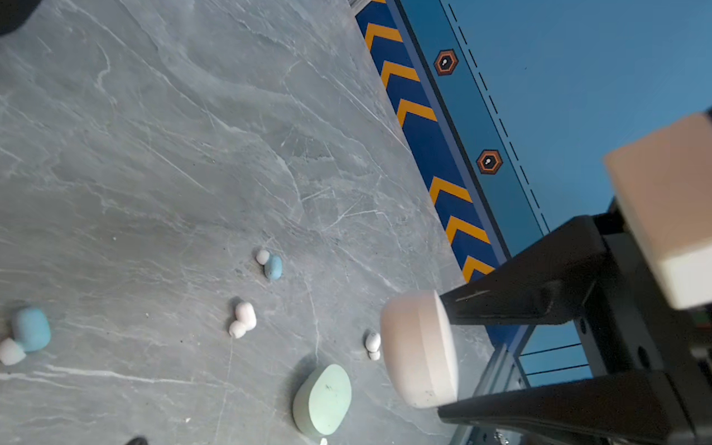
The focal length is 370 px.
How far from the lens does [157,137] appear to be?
297 millimetres

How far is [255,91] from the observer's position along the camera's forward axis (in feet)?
1.378

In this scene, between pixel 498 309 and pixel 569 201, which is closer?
pixel 498 309

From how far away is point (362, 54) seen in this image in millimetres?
709

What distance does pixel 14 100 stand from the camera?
0.738ft

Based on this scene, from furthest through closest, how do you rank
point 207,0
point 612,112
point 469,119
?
1. point 469,119
2. point 612,112
3. point 207,0

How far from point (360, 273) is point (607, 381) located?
329mm

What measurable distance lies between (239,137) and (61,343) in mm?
230

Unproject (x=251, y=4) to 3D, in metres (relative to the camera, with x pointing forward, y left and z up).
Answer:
(0.477, 0.133, 0.254)

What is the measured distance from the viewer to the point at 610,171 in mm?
96

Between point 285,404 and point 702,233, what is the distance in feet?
0.950

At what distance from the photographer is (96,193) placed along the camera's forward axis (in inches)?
9.57

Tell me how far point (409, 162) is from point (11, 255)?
1.953ft

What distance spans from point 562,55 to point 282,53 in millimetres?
469

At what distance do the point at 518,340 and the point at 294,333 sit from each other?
564 mm

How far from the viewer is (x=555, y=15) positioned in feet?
2.139

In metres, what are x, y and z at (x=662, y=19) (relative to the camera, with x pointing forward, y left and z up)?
(0.591, -0.447, 0.276)

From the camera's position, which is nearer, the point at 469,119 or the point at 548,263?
the point at 548,263

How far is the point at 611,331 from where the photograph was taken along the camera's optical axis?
0.172 metres

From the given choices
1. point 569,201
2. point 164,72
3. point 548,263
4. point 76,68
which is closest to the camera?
point 548,263

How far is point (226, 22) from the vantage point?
0.424 metres

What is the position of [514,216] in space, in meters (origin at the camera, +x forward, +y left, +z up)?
(0.720, -0.293, 0.008)

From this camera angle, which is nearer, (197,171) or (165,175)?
(165,175)
